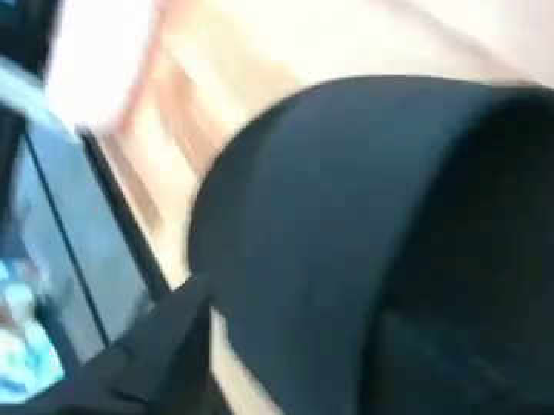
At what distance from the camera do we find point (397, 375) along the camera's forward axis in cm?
8.0

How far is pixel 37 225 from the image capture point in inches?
105.97

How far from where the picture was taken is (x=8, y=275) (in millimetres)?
2402

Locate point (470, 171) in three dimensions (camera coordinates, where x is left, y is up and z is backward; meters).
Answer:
(-0.046, 0.009, -0.122)

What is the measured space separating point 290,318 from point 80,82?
257 millimetres

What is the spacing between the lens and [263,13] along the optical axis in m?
0.23

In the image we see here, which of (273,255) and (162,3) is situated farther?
(162,3)

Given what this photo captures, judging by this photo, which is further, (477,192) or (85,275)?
(85,275)

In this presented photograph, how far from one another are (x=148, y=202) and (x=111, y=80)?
0.07 meters

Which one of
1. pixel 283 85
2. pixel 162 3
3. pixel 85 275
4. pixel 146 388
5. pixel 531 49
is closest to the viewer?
pixel 146 388

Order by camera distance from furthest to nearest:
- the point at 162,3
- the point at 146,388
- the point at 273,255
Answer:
the point at 162,3, the point at 273,255, the point at 146,388

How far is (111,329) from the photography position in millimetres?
2054

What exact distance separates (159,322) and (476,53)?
128 millimetres

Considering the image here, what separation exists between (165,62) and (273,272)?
0.22 meters

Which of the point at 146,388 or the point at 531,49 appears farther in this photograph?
the point at 531,49

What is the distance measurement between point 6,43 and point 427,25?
1.196 ft

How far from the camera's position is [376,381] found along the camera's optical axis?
89 mm

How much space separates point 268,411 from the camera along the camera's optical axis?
0.726ft

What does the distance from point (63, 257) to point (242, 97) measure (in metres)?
2.44

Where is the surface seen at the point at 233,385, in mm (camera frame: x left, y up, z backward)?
(21, -86, -239)

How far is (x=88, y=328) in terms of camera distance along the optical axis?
220.6cm

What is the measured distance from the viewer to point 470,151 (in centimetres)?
12.2

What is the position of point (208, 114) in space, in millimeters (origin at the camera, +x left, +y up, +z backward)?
(36, 48, -256)
